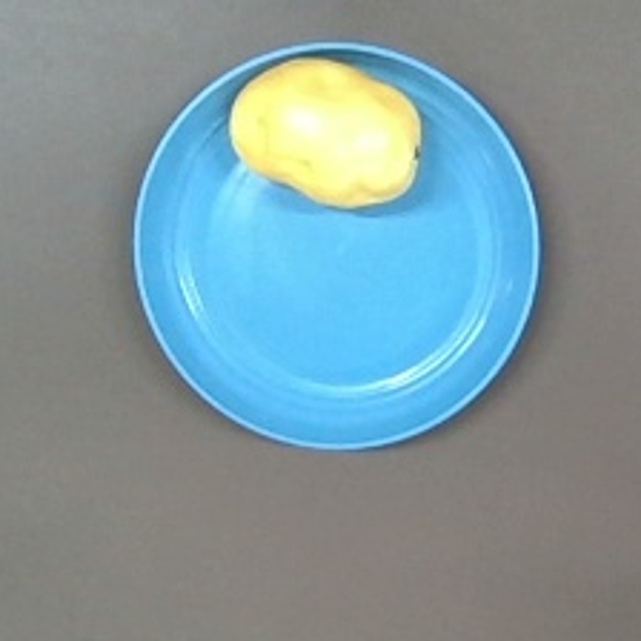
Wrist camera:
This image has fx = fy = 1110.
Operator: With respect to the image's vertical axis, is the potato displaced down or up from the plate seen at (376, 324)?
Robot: up
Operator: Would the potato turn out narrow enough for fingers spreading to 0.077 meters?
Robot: Yes
